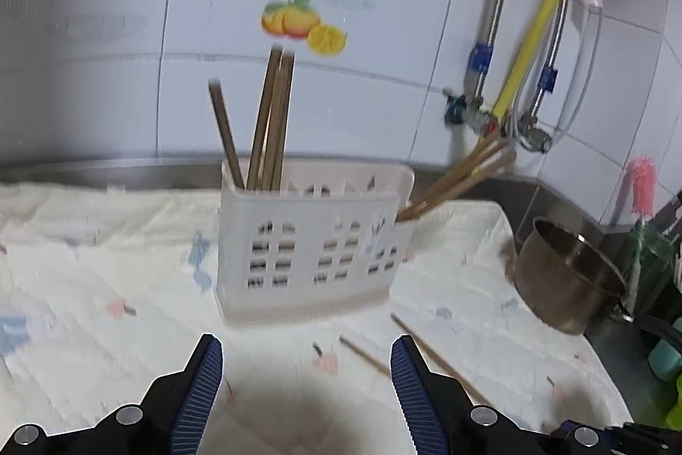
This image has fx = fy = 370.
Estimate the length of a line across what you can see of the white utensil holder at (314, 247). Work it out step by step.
Real size ≈ 15.2 cm
Edges: (314, 315), (318, 159)
Apparent size = √((318 - 314)² + (315 - 159)²) = 156 px
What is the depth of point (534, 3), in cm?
38.9
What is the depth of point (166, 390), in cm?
8.6
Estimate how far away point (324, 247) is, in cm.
32.3
